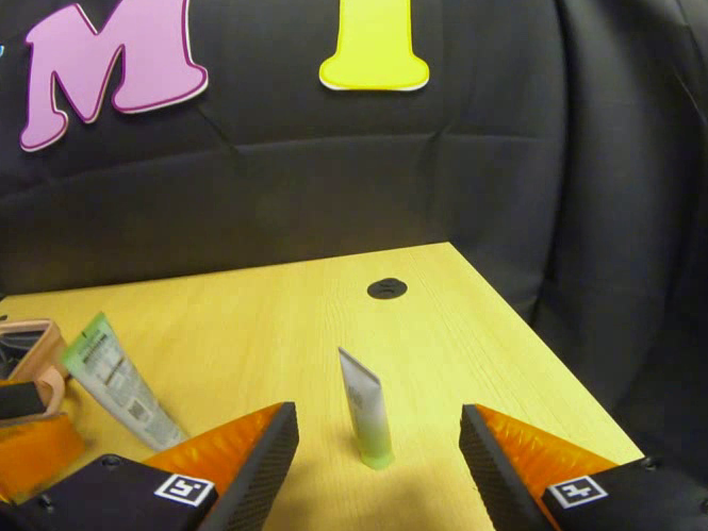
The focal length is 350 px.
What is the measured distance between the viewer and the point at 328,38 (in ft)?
1.26

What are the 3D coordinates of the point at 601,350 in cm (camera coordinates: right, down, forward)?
(50.9, 20.5, 55.4)

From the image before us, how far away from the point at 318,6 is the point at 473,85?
281mm

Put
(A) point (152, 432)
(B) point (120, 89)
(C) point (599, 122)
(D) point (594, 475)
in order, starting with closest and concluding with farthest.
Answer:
(D) point (594, 475) < (A) point (152, 432) < (B) point (120, 89) < (C) point (599, 122)

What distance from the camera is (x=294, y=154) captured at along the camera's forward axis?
477 millimetres

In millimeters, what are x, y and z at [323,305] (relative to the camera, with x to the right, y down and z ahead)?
(-42, 62, 456)

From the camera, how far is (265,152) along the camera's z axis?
467 mm

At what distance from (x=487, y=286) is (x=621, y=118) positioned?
42.4 cm

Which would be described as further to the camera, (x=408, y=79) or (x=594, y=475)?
(x=408, y=79)

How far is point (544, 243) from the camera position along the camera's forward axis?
623 mm

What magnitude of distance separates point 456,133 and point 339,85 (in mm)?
206

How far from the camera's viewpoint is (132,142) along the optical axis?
407 mm

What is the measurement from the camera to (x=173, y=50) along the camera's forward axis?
33.9cm

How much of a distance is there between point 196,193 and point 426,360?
426mm

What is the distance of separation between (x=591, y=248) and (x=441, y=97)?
41.9 centimetres

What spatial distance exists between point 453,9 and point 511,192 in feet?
1.28

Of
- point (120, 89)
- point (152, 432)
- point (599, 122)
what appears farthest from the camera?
point (599, 122)

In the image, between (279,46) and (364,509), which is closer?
(364,509)

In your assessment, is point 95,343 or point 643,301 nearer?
point 95,343

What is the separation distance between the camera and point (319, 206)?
21.02 inches

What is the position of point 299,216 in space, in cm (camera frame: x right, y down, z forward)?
(-8.8, -8.9, 53.9)

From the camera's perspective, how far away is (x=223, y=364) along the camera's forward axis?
1.160 feet

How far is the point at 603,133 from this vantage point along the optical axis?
44.4cm
